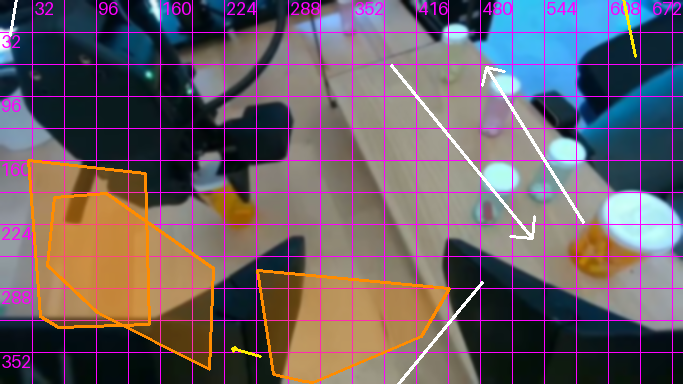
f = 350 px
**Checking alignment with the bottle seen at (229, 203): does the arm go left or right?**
left

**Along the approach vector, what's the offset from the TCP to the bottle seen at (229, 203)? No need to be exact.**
23cm

